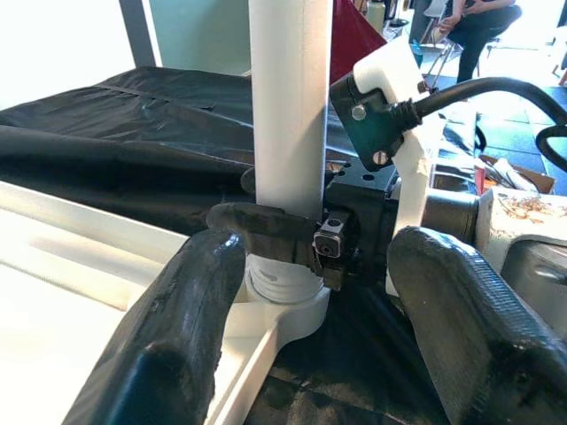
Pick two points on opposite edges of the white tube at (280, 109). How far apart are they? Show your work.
Physical span ≈ 3.4 cm
Endpoints: (253, 109), (326, 109)
Apparent span = 326 - 253 = 73 px
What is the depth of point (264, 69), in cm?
15.7
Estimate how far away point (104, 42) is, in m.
0.821
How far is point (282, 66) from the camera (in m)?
0.152
